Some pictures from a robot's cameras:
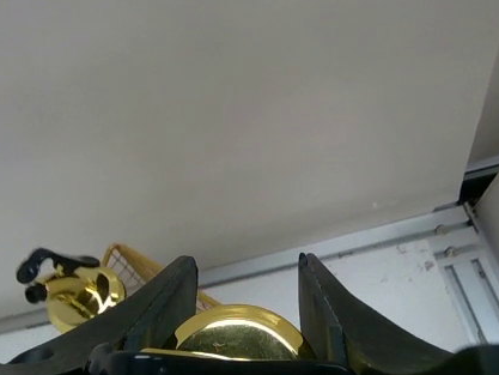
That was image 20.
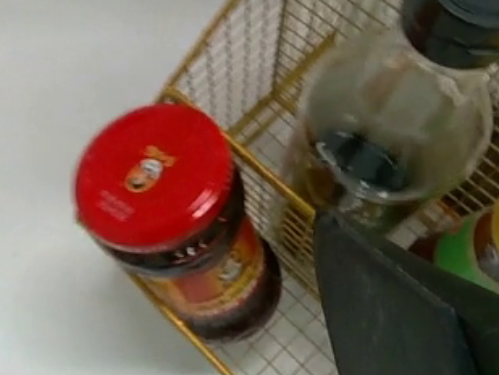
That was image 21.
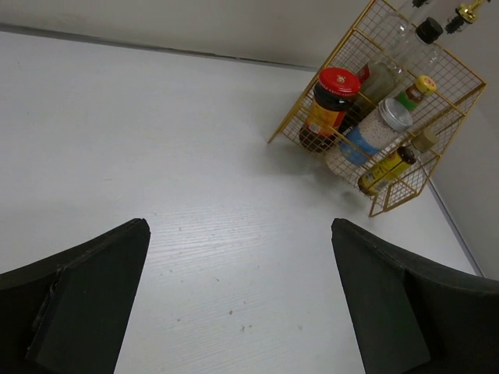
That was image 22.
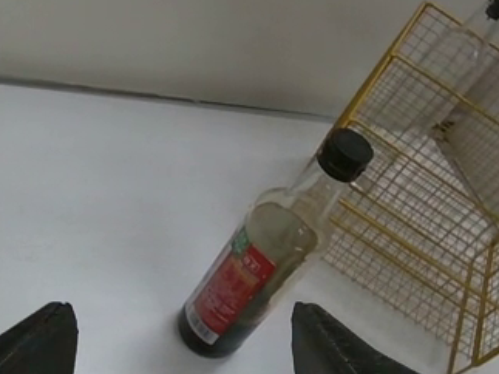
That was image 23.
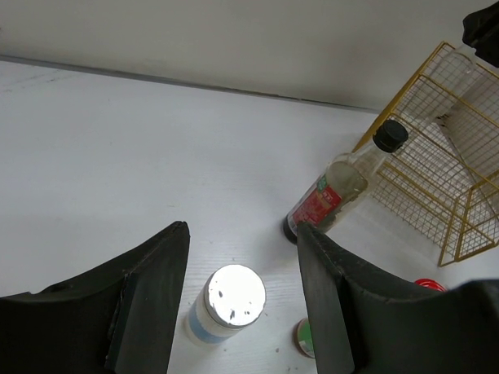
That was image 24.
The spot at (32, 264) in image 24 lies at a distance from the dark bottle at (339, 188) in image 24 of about 383mm.
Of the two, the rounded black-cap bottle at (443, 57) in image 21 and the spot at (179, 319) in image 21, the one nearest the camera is the rounded black-cap bottle at (443, 57) in image 21.
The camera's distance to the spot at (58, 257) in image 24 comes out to 396mm.
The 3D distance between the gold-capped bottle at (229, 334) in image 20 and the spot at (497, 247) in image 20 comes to 517mm.
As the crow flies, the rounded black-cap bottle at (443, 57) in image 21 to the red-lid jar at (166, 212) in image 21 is 115mm.
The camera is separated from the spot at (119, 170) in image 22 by 438mm.
